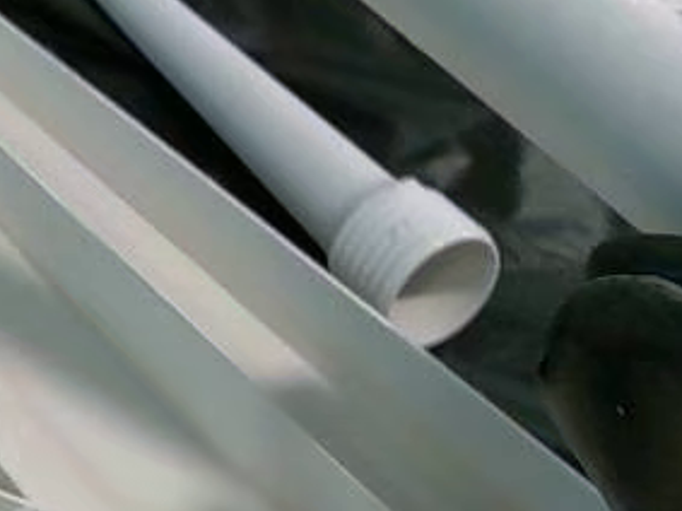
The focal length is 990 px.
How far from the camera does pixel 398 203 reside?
30.9cm

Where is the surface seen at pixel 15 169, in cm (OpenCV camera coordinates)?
(-9.7, -2.5, 28.2)

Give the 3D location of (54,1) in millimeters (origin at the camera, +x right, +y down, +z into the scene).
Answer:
(-130, -116, 430)

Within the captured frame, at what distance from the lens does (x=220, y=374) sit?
0.803ft

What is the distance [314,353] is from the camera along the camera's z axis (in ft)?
0.864

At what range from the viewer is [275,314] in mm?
271

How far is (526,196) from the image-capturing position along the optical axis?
0.410m

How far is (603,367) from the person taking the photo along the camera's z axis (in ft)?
0.323

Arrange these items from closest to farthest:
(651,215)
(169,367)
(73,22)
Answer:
(651,215) → (169,367) → (73,22)

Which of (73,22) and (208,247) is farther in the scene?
(73,22)

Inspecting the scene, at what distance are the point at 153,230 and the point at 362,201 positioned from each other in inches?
2.64

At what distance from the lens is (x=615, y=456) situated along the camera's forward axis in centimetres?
9.7

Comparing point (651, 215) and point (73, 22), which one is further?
point (73, 22)

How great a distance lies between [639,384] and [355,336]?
16.3 centimetres

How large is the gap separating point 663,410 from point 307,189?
0.806 feet

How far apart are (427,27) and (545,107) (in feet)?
0.086

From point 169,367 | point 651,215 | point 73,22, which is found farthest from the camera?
point 73,22

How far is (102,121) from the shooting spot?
0.309m

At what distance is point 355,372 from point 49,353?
0.268 feet

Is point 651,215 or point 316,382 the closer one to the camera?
point 651,215

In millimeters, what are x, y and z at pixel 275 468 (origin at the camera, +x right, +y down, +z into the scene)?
(-16, 51, 235)

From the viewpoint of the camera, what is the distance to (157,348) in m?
0.255

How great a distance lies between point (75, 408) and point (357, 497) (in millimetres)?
76
